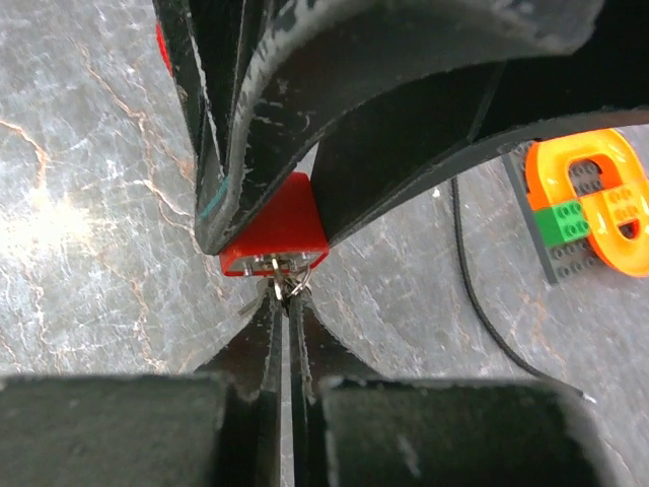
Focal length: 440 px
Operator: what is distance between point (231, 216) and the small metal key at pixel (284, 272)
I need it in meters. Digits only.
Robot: 0.04
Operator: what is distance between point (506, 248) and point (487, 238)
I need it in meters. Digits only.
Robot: 0.02
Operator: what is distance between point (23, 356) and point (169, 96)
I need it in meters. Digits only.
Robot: 0.19
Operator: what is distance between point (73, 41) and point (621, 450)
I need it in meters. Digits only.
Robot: 0.52
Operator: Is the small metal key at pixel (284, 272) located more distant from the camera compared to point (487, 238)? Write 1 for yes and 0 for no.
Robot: 0
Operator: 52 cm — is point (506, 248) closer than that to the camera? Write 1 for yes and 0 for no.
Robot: 1
